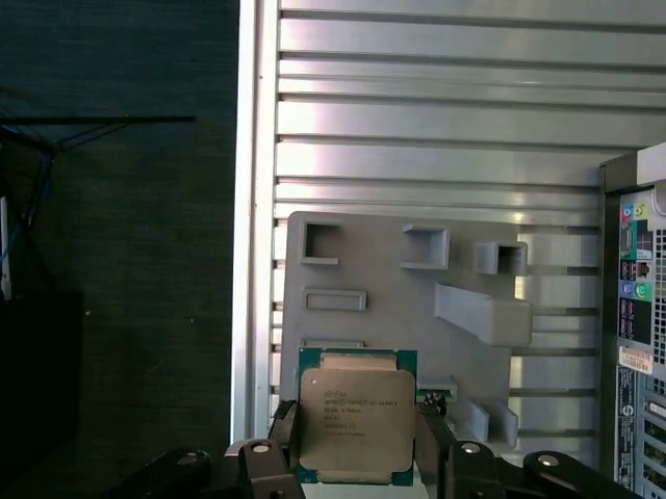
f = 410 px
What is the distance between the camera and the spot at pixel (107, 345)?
Around 1209 millimetres.

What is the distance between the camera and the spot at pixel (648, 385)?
Around 358 millimetres.

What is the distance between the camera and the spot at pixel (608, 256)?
Around 381 millimetres.

